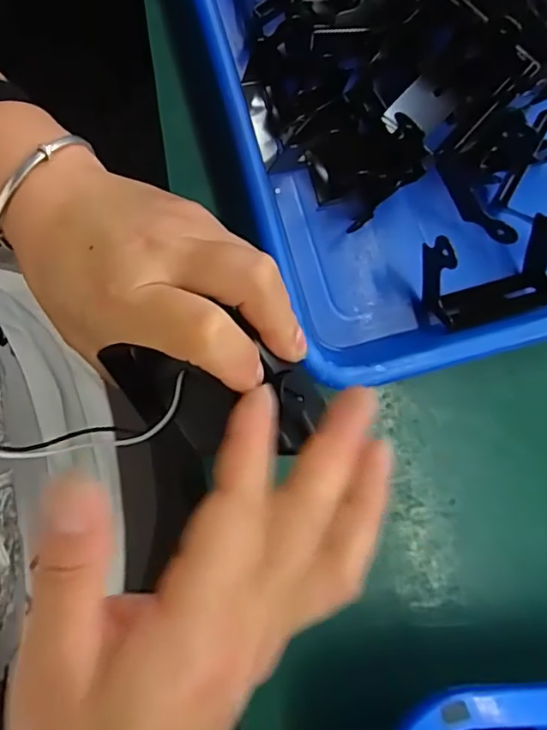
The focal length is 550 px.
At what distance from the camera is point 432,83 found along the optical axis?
27.8 centimetres

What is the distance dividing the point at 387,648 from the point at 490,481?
0.091 meters

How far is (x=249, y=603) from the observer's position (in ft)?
0.598

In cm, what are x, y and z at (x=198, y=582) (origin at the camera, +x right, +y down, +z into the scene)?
(-2.3, 5.6, 17.5)

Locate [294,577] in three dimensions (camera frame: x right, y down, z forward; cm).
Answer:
(0.3, 5.9, 19.6)

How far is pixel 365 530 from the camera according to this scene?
20.8cm

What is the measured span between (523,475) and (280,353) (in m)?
0.163

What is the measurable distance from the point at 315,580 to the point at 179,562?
0.155 feet

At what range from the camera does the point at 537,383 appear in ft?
1.056

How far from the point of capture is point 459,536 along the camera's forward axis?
12.36 inches

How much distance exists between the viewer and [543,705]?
268mm

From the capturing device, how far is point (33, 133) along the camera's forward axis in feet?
0.713

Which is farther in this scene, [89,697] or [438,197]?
[438,197]

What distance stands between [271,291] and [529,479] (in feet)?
0.619

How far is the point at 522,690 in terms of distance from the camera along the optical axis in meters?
0.269

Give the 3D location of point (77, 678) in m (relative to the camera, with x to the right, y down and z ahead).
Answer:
(-0.053, 0.076, 0.163)

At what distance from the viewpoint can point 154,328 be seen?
7.42 inches

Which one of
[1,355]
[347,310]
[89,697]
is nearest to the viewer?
[89,697]

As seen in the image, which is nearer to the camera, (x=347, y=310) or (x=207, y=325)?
(x=207, y=325)

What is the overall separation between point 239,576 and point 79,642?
4.6cm

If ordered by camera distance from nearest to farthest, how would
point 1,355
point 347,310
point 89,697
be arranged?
1. point 89,697
2. point 1,355
3. point 347,310

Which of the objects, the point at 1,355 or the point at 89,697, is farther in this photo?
the point at 1,355

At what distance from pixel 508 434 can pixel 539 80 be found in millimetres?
178
